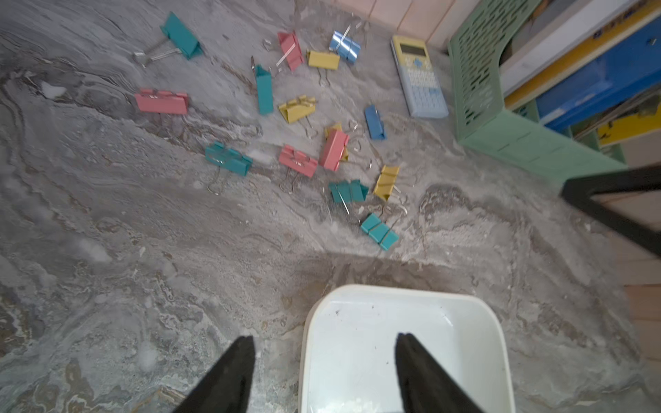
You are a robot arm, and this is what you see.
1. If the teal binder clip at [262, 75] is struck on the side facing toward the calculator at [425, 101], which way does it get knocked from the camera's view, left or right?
left
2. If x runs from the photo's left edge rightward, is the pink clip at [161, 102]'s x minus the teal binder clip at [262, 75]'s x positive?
no
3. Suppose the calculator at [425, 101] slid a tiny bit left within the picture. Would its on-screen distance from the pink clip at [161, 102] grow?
no
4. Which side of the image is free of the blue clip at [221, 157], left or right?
right
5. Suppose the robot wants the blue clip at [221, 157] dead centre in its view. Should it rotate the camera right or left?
left
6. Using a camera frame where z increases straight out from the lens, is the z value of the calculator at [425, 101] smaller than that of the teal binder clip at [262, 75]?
no
